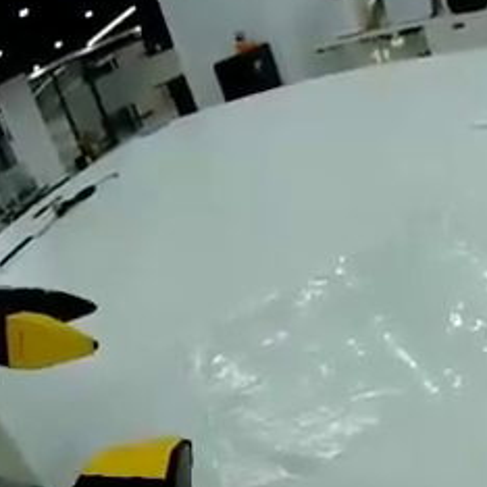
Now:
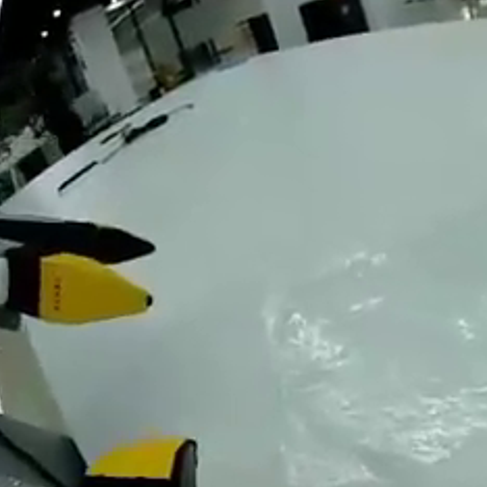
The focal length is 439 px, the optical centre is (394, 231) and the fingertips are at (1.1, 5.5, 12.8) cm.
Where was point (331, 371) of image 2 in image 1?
[248, 396]
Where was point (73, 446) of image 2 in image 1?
out of view
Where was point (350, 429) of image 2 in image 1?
[266, 440]
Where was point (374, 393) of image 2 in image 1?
[283, 410]
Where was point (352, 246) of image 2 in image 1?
[268, 284]
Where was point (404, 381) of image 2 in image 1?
[308, 397]
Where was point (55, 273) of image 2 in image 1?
[18, 328]
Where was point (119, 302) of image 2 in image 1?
[71, 348]
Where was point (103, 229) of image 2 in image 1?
[51, 293]
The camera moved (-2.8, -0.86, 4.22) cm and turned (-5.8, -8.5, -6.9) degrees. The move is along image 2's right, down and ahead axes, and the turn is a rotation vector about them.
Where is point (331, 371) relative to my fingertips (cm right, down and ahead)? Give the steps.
In image 1: (248, 396)
Lens distortion: too large to triangulate
Depth by eye ≈ 22.9 cm
Right of the camera ≈ -3.4 cm
Down from the camera ≈ 7.6 cm
Offset = (right, down, depth) − fingertips = (-3.4, 7.6, 22.9) − (1.1, 5.5, 12.8) = (-4.5, 2.1, 10.1) cm
Between the fingers? no
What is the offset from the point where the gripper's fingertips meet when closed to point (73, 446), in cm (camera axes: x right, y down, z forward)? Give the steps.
In image 1: out of view, so can't triangulate
Depth by eye ≈ 20.9 cm
Right of the camera ≈ -21.5 cm
Down from the camera ≈ 14.4 cm
Offset = (right, down, depth) − fingertips = (-21.5, 14.4, 20.9) − (1.1, 5.5, 12.8) = (-22.6, 8.9, 8.1) cm
Between the fingers? no
